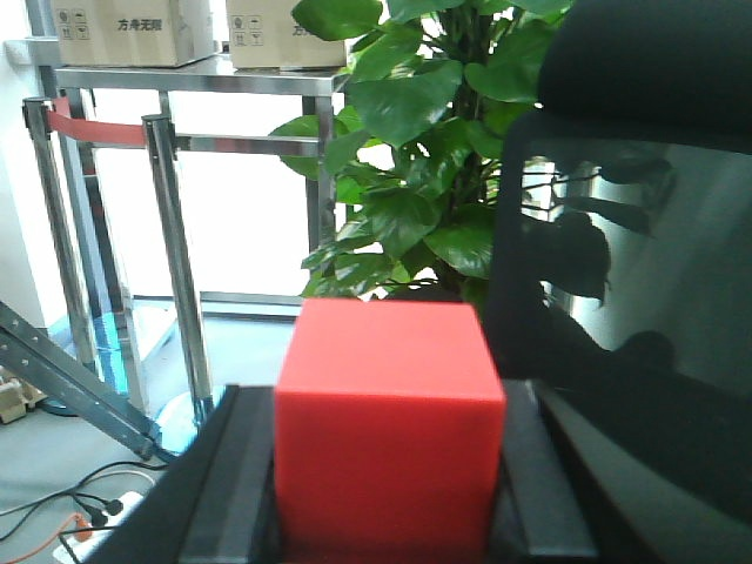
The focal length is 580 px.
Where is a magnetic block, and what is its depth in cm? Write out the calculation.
Pixel: (390, 396)
Edge pixels: (275, 431), (502, 431)
Apparent size = 502 - 275 = 227 px
Actual size ≈ 3.2 cm
Distance = focal length × actual size / apparent size = 580 × 3.2 / 227 = 8.2 cm
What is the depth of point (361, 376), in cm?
8.4
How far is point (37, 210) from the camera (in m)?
1.745
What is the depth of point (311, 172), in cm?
138.9
